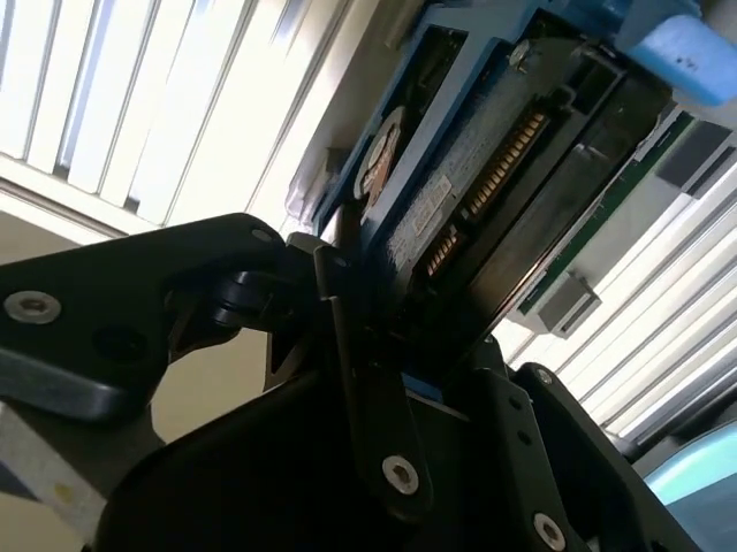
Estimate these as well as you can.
For point (25, 235) and point (571, 148), whose distance to the camera is larger? point (25, 235)
distance from point (533, 427) to the disk at (484, 173)? [millimetres] Leave out the unit. 55
Estimate the distance from the camera to point (533, 427). [millimetres] Leave out the unit. 92
How far is it from point (728, 175) over to point (571, 148)? [millimetres] Leave out the unit. 250
how far between point (25, 235) and point (496, 77)
[millimetres] Leave out the unit. 299
How far is point (728, 175) beyond the disk at (484, 173) as seen from the camera? [millimetres] Leave out the unit. 165
More than 83 mm between the camera and point (457, 300)? (yes/no) yes
Point (457, 300) and point (503, 69): distance? [millimetres] Leave out the unit. 57
